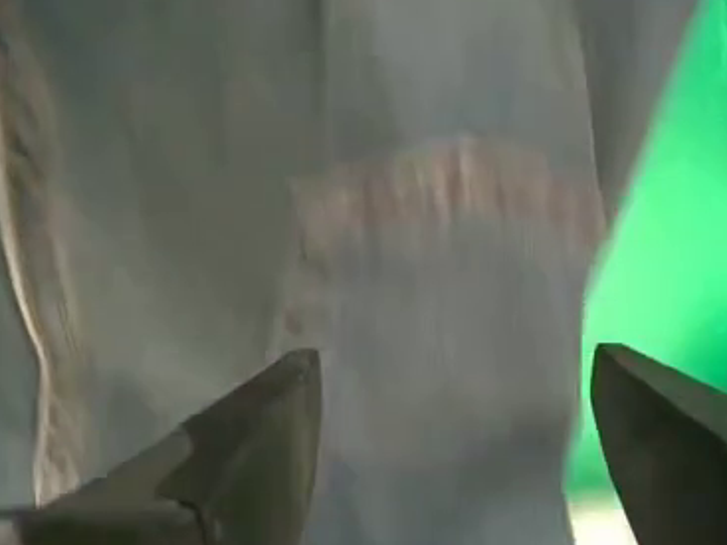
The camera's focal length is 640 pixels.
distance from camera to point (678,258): 226mm
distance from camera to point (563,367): 194mm
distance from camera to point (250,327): 188mm
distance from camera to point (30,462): 190mm
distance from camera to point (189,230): 183mm
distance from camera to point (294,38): 169mm
